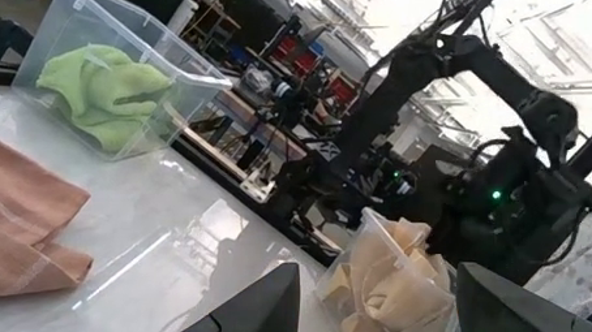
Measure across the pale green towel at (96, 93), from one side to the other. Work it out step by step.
True size: about 11.2 cm
Opposite edges: (73, 124), (126, 54)
Size in pixels = sqrt((126 - 73)^2 + (124 - 54)^2) = 88 px
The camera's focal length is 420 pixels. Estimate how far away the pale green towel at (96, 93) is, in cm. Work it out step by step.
Distance = focal length * true size / size in pixels = 420 * 11.2 / 88 = 53.5 cm
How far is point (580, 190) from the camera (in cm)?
53.0
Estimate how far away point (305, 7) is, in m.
4.49
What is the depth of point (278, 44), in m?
3.45
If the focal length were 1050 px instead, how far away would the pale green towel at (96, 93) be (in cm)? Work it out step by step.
Distance = focal length * true size / size in pixels = 1050 * 11.2 / 88 = 133.6 cm
